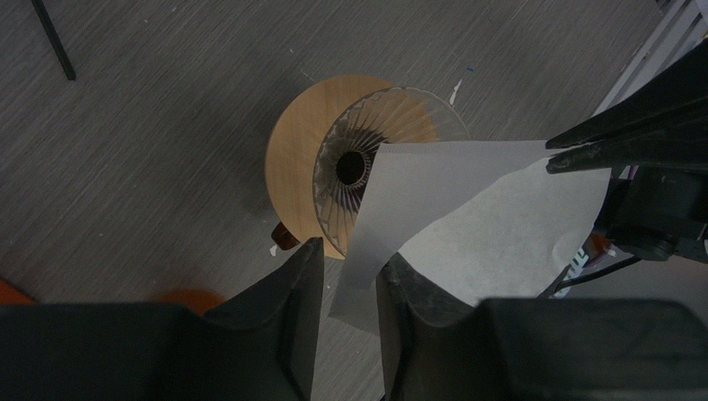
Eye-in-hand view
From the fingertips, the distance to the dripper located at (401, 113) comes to 4.8 inches.
